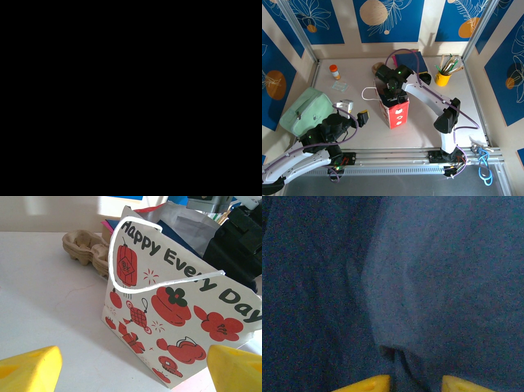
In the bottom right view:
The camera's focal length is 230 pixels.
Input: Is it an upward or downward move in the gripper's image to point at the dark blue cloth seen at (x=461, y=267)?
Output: up
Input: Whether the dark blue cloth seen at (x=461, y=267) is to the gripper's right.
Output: yes
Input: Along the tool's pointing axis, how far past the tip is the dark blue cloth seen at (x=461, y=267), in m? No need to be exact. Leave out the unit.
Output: 0.03
